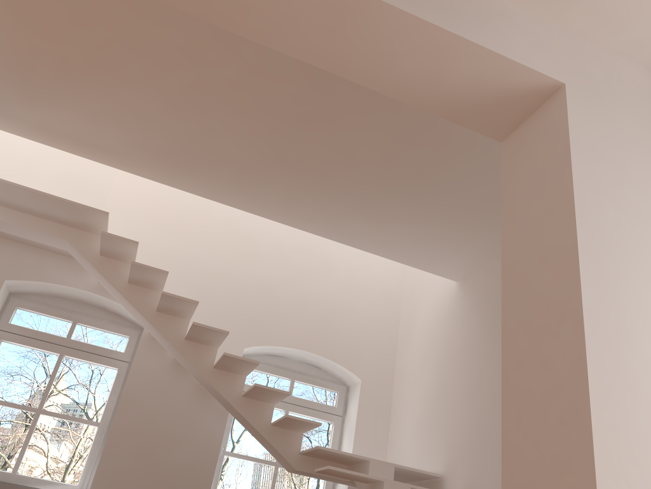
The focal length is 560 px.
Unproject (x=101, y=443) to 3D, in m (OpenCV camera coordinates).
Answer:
(-2.06, 1.82, 5.17)

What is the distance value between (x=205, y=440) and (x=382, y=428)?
1.82 metres

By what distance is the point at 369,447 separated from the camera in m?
5.72

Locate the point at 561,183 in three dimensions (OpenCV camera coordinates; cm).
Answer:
(105, -27, 250)

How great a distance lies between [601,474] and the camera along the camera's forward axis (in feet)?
6.06

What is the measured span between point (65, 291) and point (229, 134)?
261 cm

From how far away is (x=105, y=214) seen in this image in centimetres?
460

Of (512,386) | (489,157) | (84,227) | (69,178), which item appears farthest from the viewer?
(69,178)

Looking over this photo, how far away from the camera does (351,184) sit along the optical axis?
14.3 feet

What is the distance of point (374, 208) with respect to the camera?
15.1ft

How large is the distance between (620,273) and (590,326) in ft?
1.10

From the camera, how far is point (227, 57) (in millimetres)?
3444

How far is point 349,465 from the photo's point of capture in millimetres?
4854

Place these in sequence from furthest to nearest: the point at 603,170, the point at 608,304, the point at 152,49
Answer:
1. the point at 152,49
2. the point at 603,170
3. the point at 608,304

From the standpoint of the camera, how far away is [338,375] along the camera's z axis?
6.21 m

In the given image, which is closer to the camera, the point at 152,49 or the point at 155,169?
the point at 152,49

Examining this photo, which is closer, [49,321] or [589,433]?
[589,433]

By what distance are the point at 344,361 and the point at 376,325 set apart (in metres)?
0.59

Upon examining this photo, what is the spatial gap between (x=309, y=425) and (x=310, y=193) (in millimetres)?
1864

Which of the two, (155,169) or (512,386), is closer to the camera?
(512,386)

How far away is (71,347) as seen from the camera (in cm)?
543

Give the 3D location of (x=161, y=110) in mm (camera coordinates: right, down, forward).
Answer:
(-1150, -940, 3961)

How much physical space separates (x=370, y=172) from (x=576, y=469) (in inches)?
105
